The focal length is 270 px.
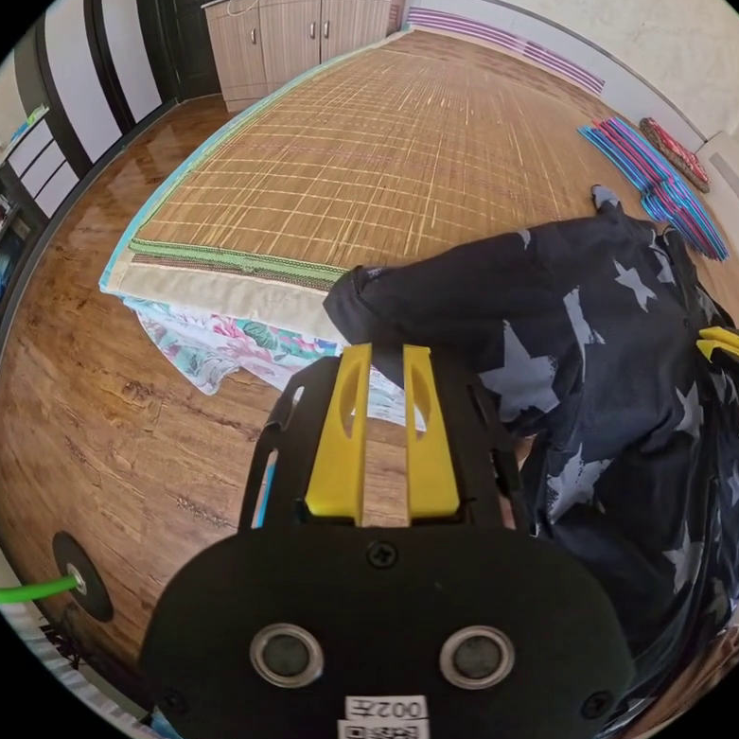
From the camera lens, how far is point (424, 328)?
0.865ft

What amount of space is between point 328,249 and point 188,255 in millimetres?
204

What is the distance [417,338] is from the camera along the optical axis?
26.4cm

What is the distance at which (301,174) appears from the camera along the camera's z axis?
35.7 centimetres

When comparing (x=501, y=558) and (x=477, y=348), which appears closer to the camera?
(x=501, y=558)

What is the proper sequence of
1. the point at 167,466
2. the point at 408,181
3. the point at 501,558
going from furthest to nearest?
the point at 167,466, the point at 408,181, the point at 501,558

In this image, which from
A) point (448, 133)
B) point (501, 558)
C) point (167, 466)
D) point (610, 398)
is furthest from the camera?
point (167, 466)

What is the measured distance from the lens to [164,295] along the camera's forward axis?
0.960 feet

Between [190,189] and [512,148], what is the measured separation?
27.63 inches

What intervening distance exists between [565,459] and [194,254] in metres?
0.58

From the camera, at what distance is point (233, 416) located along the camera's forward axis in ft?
3.50

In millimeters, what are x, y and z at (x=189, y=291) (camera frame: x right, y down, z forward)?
(-236, -95, 295)

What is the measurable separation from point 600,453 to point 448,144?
24.69 inches

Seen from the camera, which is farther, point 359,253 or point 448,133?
point 448,133

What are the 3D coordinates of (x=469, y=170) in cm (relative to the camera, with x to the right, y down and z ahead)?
(18.0, -36.4, 38.2)

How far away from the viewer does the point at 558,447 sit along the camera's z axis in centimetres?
28.5

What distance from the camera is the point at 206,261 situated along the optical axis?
0.988 ft

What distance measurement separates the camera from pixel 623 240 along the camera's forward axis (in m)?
0.34

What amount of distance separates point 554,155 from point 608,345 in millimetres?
606

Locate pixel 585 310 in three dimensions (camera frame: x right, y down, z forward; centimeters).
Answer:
(28.8, -7.4, 27.7)

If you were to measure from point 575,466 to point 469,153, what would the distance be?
59.6 centimetres

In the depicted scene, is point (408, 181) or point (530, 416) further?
point (408, 181)

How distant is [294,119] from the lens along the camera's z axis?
16.49 inches
